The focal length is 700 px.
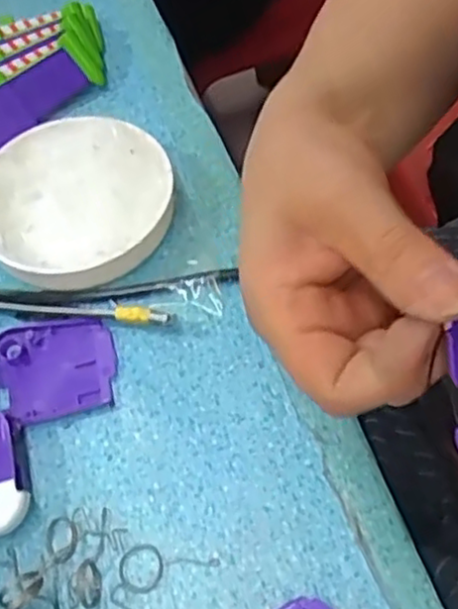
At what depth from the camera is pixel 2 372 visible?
348 millimetres

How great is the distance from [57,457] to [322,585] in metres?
0.131

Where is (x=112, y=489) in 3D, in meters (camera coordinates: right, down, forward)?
(-0.053, 0.083, 0.317)

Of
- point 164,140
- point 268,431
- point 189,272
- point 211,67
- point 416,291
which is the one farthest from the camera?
point 211,67

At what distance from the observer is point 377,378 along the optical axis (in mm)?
214

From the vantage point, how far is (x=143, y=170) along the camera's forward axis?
0.374 m

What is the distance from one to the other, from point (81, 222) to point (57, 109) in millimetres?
107

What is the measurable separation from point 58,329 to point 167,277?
6.1cm

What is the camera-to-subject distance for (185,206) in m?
0.389

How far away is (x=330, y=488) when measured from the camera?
0.311 metres

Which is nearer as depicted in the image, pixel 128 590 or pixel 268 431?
pixel 128 590

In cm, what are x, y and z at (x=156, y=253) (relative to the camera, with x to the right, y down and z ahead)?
(-3.9, -2.7, 37.1)

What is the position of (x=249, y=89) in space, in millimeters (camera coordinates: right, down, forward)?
(40, -427, 1364)

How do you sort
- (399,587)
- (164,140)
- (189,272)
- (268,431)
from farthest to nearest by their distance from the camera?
(164,140), (189,272), (268,431), (399,587)

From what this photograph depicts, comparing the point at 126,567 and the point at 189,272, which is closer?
the point at 126,567

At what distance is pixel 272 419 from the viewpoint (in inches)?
12.92

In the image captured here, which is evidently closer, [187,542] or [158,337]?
[187,542]

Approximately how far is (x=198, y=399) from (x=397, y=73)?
17.5cm

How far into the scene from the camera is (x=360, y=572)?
0.960 feet

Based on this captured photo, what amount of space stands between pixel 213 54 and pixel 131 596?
714 millimetres

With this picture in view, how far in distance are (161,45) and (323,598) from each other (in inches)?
13.86

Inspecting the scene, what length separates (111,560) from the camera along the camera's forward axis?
0.987 feet

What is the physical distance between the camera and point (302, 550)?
298mm
